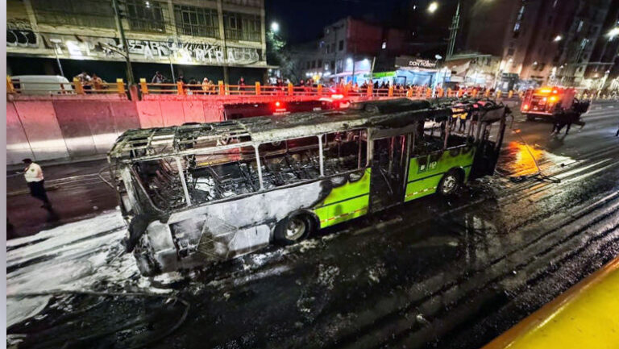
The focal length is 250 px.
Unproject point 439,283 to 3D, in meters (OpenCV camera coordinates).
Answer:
(2.46, 2.05, 4.77)

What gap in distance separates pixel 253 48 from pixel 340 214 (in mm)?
24525

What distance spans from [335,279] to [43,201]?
9673mm

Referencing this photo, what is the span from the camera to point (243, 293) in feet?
15.5

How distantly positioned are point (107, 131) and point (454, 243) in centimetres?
1702

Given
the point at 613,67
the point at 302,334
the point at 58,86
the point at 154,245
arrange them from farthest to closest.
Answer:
1. the point at 613,67
2. the point at 58,86
3. the point at 154,245
4. the point at 302,334

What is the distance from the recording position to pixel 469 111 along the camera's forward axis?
24.6 ft

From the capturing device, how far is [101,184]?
971 cm

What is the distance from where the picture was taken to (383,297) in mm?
4520

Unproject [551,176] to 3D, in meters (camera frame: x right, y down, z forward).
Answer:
(9.08, 0.09, 9.46)

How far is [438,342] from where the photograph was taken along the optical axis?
373 centimetres

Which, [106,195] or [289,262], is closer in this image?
[289,262]

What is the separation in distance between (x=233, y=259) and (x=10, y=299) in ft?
12.9

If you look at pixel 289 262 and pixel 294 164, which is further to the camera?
pixel 294 164

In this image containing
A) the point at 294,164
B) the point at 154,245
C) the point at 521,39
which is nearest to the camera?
the point at 154,245

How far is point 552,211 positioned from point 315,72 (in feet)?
172

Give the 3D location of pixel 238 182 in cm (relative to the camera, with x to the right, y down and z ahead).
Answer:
(-190, 21, 671)

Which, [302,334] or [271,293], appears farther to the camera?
[271,293]

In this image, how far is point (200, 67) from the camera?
2483cm

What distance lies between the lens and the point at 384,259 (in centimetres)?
543

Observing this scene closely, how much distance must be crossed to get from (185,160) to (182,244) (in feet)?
11.0

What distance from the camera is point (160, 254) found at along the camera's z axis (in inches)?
187

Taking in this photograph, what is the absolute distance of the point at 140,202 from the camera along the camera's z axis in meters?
4.45
